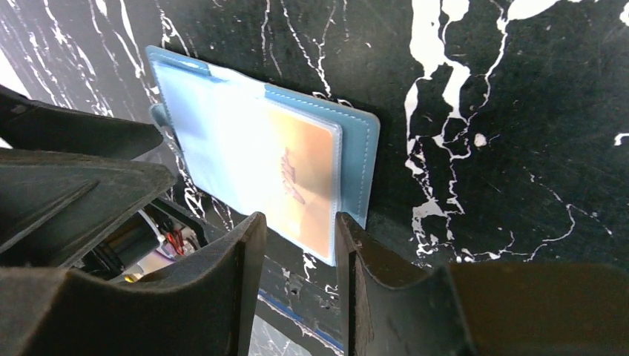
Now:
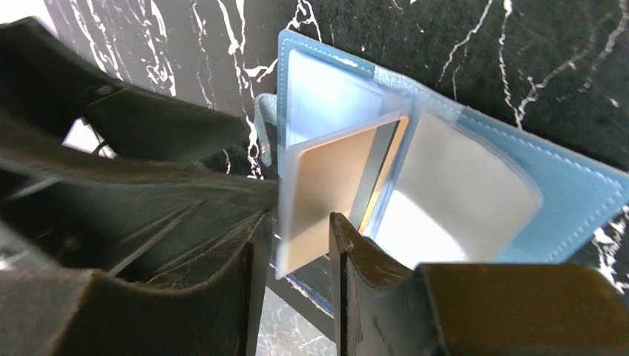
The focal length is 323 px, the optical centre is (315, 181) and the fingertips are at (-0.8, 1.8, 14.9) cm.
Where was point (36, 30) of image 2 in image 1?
out of view
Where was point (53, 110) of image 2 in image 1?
out of view
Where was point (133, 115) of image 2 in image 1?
[47, 128]
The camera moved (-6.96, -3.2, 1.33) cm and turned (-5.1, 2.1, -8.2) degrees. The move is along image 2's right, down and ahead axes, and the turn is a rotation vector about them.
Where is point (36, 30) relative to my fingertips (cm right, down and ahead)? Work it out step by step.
Match in image 1: out of view, so can't triangulate
Depth by eye: about 14.9 cm
Right of the camera: about -13.0 cm
Down from the camera: about -7.1 cm
From the fingertips = (right, down, depth) - fingertips = (-13.0, -7.1, 14.9) - (-0.8, 1.8, 14.9) = (-12.2, -8.9, 0.0) cm
Between the fingers? no
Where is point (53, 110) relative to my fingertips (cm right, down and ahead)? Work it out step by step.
Match in image 1: out of view, so can't triangulate
Depth by eye: about 15.3 cm
Right of the camera: about -12.6 cm
Down from the camera: about -3.4 cm
From the fingertips = (right, down, depth) - fingertips = (-12.6, -3.4, 15.3) - (-0.8, 1.8, 14.9) = (-11.8, -5.2, 0.4) cm
Between the fingers? no
